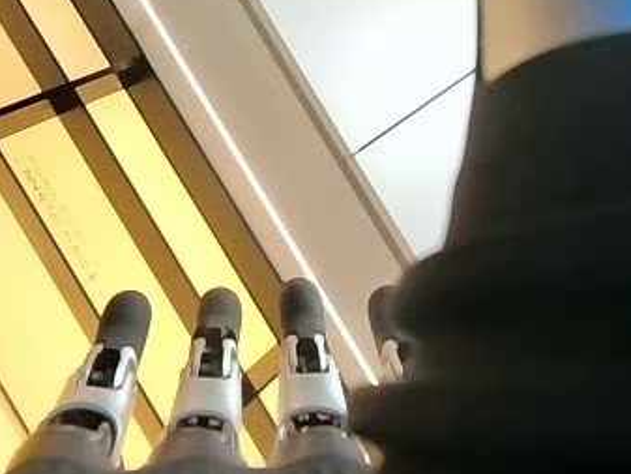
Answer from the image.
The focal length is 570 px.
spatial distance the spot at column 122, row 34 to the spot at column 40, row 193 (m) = 0.321
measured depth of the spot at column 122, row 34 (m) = 0.958
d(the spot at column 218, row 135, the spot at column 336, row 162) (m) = 0.246
